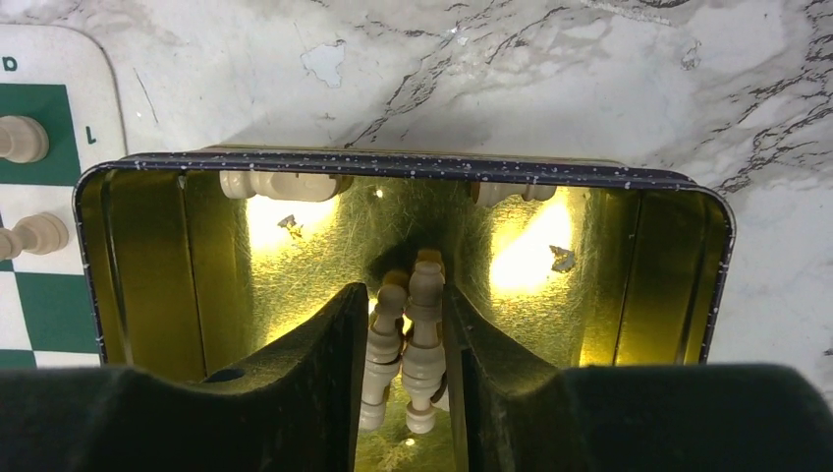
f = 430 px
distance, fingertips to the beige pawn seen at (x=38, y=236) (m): 0.14
